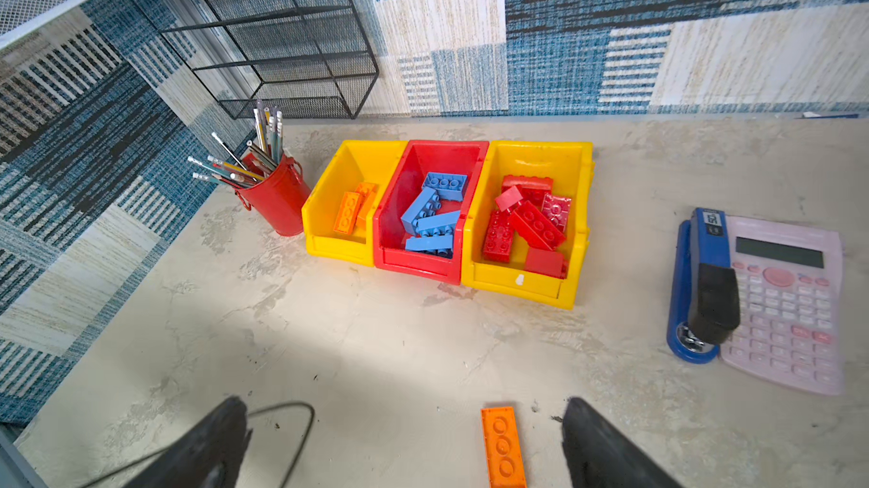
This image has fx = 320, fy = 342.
If you rotated the image a half turn, which side of the orange studded plastic brick at (500, 429) would the pink calculator be on, right or left?
=> left
From the camera's view, does the pink calculator add to the count of things on the gripper's left side?
=> no
Which sideways error, right or left from the camera's view, does the gripper have when the blue stapler is the reference?
=> left
Which way, right or left, would I slide the gripper in a photo edit to move it away from the orange studded plastic brick at (500, 429)?
=> left
To tow the blue stapler closer to the centre of the photo, which side of it should the rope be tied to, left or right?
=> left
